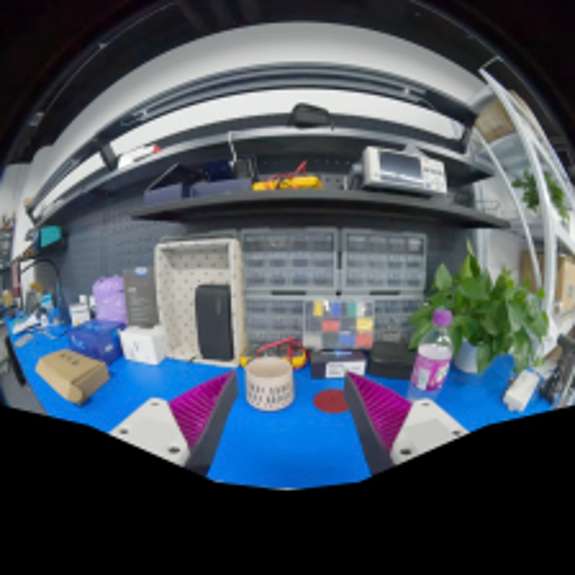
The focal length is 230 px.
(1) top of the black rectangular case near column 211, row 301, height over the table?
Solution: 21.9 centimeters
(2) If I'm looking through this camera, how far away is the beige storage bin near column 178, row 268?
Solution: 63.5 centimeters
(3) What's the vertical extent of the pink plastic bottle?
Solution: 23.4 centimeters
